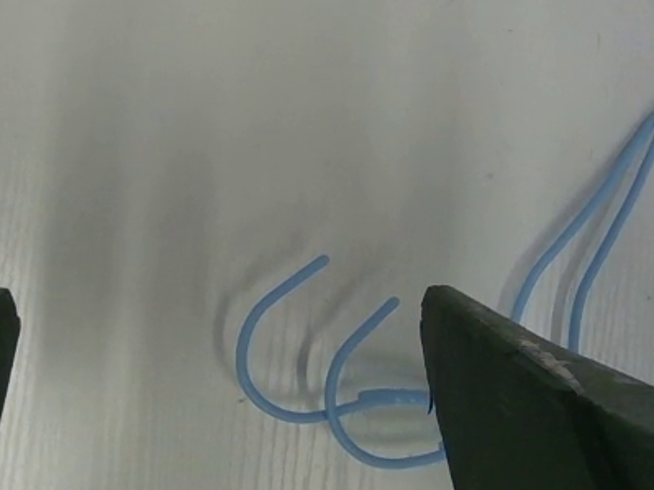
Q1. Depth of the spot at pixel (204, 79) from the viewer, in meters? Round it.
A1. 0.25

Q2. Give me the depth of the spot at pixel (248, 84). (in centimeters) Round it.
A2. 26

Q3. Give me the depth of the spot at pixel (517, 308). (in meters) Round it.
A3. 0.29

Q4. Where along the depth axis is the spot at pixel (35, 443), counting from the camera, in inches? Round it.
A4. 9

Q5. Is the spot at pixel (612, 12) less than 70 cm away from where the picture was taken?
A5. yes

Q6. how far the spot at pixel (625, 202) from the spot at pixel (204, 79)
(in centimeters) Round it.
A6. 18

